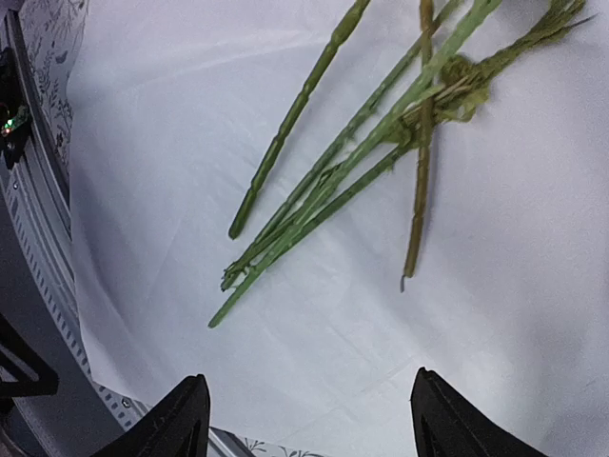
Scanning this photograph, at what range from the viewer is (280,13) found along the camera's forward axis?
165 mm

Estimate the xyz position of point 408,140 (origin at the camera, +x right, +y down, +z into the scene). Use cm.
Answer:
(4.9, -4.1, 14.8)

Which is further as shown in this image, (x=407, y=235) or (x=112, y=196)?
(x=112, y=196)

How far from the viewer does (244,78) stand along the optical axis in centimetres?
17.6

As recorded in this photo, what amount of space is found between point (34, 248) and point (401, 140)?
0.37m

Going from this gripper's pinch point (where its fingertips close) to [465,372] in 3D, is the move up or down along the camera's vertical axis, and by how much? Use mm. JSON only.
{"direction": "down", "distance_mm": 29}

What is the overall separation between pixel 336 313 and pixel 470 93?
0.13 m

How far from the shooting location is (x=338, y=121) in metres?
0.16

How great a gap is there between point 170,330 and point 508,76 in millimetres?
265

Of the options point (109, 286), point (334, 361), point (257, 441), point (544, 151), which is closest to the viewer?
point (544, 151)

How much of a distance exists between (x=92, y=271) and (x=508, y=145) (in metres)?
0.31

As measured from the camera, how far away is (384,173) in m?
0.16

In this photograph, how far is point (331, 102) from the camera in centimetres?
16.1

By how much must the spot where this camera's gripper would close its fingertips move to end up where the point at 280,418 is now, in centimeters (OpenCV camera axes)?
(-1.9, 7.8, 10.1)

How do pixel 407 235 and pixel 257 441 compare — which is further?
pixel 257 441

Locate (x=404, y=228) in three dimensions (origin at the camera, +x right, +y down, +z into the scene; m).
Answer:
(0.049, 0.001, 0.158)

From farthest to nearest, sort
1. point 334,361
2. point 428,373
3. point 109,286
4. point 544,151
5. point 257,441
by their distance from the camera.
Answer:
point 109,286 > point 257,441 > point 334,361 > point 544,151 > point 428,373

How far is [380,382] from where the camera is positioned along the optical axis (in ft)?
0.56

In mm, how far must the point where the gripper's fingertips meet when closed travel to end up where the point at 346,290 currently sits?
82

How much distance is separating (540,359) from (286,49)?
0.741ft

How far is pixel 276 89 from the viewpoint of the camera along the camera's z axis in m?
0.17

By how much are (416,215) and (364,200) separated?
1.08 inches

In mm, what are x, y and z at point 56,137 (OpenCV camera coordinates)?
(-242, -86, 242)

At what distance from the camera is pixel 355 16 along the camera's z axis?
0.471 ft

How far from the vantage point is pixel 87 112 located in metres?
0.22

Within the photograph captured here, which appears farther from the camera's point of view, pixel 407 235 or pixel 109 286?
pixel 109 286

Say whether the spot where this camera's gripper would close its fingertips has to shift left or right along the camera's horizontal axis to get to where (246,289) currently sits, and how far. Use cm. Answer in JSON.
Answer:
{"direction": "left", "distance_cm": 3.7}
